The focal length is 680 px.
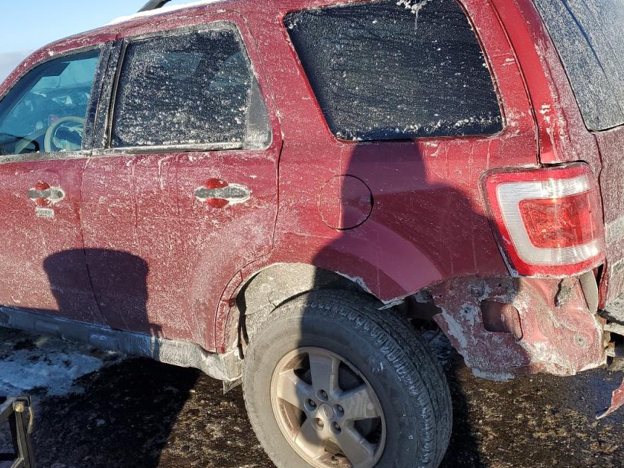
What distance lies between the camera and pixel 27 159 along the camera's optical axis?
3.46 m

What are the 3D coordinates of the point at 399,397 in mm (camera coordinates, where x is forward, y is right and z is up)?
(2424, 313, -585)

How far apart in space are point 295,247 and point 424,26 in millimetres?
925

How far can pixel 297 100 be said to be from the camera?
2612mm

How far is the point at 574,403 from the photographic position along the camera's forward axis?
3450mm

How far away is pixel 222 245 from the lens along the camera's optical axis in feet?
9.06

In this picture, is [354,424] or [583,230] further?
[354,424]

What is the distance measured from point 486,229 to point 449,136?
35cm

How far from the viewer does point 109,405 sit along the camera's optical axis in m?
3.69

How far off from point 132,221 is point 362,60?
4.11 feet

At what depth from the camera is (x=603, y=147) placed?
91.8 inches

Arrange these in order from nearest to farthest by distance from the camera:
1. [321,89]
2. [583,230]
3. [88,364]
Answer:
[583,230] < [321,89] < [88,364]

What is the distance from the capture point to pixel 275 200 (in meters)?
2.60

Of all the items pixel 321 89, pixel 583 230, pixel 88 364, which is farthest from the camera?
pixel 88 364

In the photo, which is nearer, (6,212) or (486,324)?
(486,324)

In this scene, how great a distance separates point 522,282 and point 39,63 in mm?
2713

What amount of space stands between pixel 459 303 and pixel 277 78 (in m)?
1.11

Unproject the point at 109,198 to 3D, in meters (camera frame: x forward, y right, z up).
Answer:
(3.05, -0.93, 0.16)

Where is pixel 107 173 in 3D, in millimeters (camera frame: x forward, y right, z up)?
(3069, -936, 277)

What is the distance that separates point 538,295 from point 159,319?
1.69 metres

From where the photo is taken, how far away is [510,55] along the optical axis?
2.24m

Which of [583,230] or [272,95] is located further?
[272,95]

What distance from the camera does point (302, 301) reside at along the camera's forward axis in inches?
104
